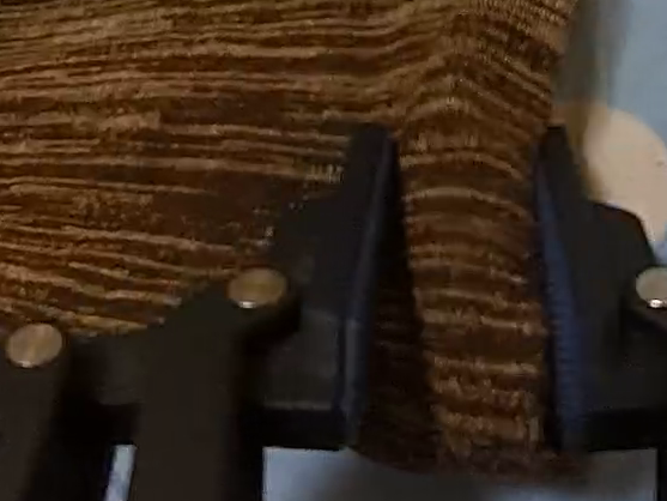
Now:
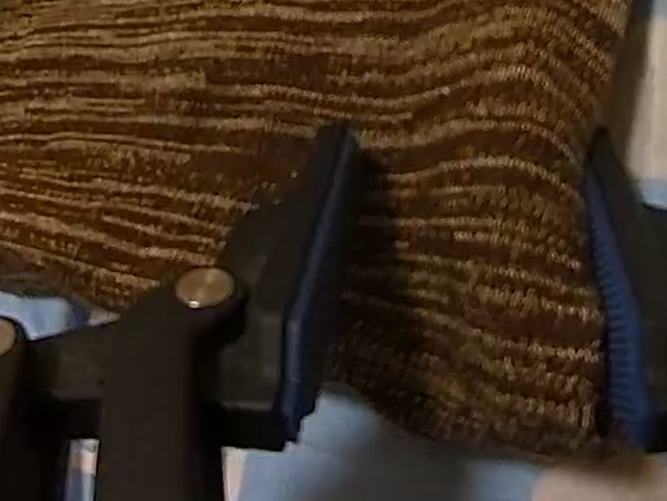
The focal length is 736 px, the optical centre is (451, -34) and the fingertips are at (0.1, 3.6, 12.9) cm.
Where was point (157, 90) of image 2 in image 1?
[112, 129]
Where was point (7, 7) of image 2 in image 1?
out of view
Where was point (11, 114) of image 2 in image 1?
out of view
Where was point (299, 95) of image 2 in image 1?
[257, 133]
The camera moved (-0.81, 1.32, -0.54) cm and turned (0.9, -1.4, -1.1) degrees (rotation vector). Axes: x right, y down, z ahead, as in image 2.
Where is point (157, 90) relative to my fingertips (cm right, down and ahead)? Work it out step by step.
In image 1: (112, 129)
Lens distortion: too large to triangulate
Depth ≈ 14.7 cm
Right of the camera ≈ -6.3 cm
Down from the camera ≈ 2.6 cm
From the fingertips = (right, down, depth) - fingertips = (-6.3, 2.6, 14.7) - (0.1, 3.6, 12.9) = (-6.4, -1.0, 1.8) cm
Between the fingers? no
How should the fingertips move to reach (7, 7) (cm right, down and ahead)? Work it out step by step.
In image 1: out of view, so can't triangulate
Depth ≈ 17.9 cm
Right of the camera ≈ -12.4 cm
Down from the camera ≈ 1.2 cm
From the fingertips = (right, down, depth) - fingertips = (-12.4, 1.2, 17.9) - (0.1, 3.6, 12.9) = (-12.5, -2.4, 5.0) cm
Between the fingers? no
